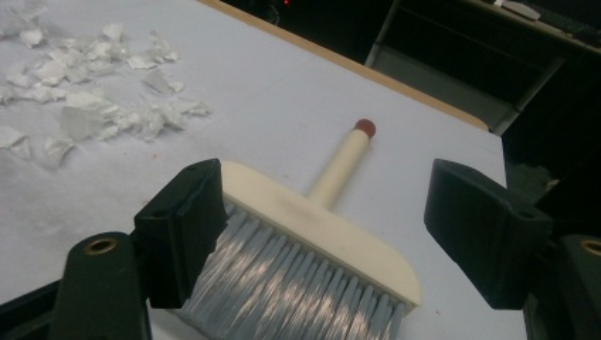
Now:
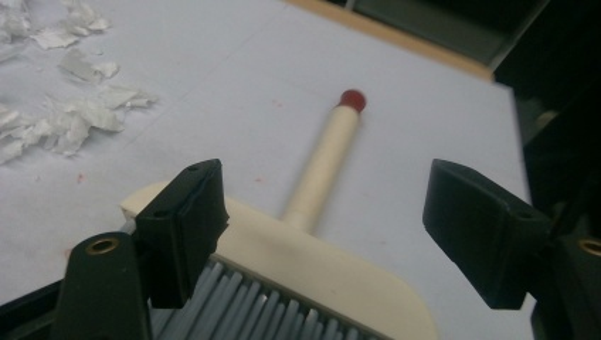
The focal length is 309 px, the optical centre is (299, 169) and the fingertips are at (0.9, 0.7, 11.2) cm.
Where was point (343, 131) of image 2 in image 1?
[356, 147]
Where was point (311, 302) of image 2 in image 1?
[324, 253]
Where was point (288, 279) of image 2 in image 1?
[309, 235]
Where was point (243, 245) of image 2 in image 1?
[277, 209]
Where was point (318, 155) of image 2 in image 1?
[335, 162]
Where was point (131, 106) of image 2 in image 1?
[192, 113]
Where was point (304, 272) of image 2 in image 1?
[320, 233]
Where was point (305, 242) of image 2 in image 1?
[324, 215]
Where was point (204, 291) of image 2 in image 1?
[242, 242]
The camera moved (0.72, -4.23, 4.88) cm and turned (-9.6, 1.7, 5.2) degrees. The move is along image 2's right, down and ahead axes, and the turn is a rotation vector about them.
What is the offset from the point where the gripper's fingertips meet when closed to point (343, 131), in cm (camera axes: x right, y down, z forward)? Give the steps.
Match in image 1: (356, 147)
Lens distortion: small
With the camera's turn undone = (356, 147) rotated by (9.6, -1.7, -5.2) degrees = (343, 89)
Parallax in y = 89 - 131 = -42 px
Pixels from centre = 89 - 169 = -80 px
Depth = (focal length * move down - pixels from centre * move ahead) / parallax = (309 * (-4.23) - (-80) * 4.88) / (-42) = (-1307.07 - (-390.4)) / (-42) = -916.67 / (-42) = 21.8 cm
Right of the camera = (x - centre x) * depth / focal length = (343 - 299) * 21.8 / 309 = 3.1 cm
Down from the camera = (y - centre y) * depth / focal length = (131 - 169) * 21.8 / 309 = -2.7 cm
From the fingertips = (right, down, depth) - fingertips = (3.1, -2.7, 21.8) - (0.9, 0.7, 11.2) = (2.2, -3.4, 10.6) cm
Between the fingers? no
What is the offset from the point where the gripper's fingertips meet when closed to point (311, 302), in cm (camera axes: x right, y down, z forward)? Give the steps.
Match in image 1: (324, 253)
Lens distortion: small
With the camera's turn undone = (324, 253) rotated by (9.6, -1.7, -5.2) degrees = (319, 197)
Parallax in y = 197 - 302 = -105 px
Pixels from centre = 197 - 169 = 28 px
Depth = (focal length * move down - pixels from centre * move ahead) / parallax = (309 * (-4.23) - 28 * 4.88) / (-105) = (-1307.07 - 136.64) / (-105) = -1443.71 / (-105) = 13.7 cm
Right of the camera = (x - centre x) * depth / focal length = (311 - 299) * 13.7 / 309 = 0.5 cm
Down from the camera = (y - centre y) * depth / focal length = (302 - 169) * 13.7 / 309 = 5.9 cm
From the fingertips = (right, down, depth) - fingertips = (0.5, 5.9, 13.7) - (0.9, 0.7, 11.2) = (-0.4, 5.2, 2.5) cm
Between the fingers? no
